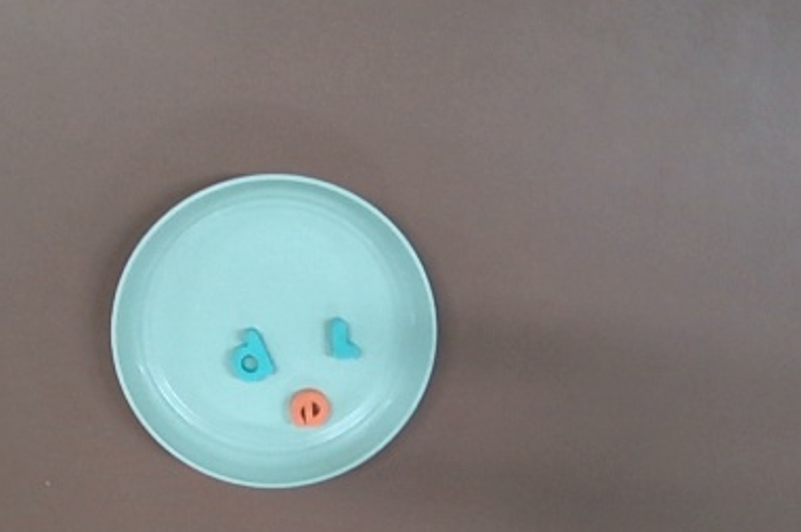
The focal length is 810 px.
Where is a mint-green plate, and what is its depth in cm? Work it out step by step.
Location: (271, 254)
Endpoints: (112, 330), (435, 330)
Size in the image = 435 - 112 = 323 px
True size: about 19.7 cm
Depth = focal length * true size / size in the image = 810 * 19.7 / 323 = 49.4 cm
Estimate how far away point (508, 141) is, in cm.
48.5
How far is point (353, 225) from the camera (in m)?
0.489
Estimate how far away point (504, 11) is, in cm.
46.2
